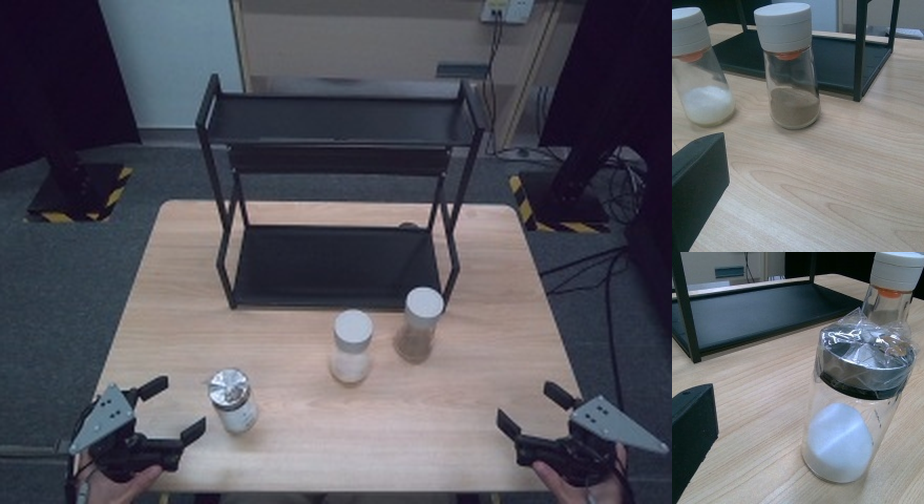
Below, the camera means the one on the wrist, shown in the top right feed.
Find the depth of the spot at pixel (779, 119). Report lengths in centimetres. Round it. 31 centimetres.
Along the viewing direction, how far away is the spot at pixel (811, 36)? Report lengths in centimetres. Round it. 25 centimetres.
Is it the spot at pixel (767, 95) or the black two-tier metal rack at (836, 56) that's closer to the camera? The spot at pixel (767, 95).
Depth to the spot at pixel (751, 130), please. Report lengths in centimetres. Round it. 32 centimetres.
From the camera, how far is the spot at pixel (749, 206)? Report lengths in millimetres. 227 millimetres.
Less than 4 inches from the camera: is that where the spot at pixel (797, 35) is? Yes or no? No.
